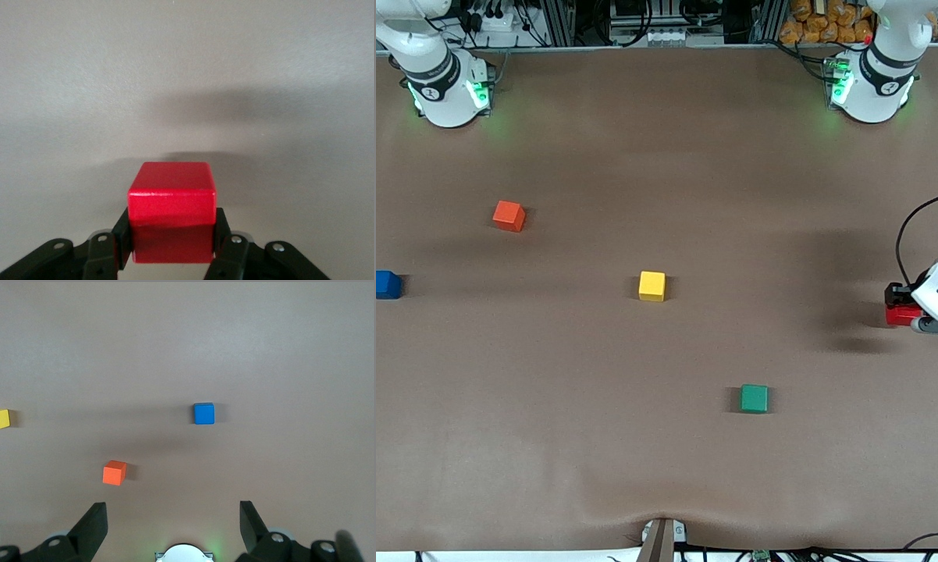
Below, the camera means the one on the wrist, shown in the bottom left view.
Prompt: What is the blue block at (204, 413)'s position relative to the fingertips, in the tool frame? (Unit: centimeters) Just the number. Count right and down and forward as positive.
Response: [5.5, -3.6, 41.8]

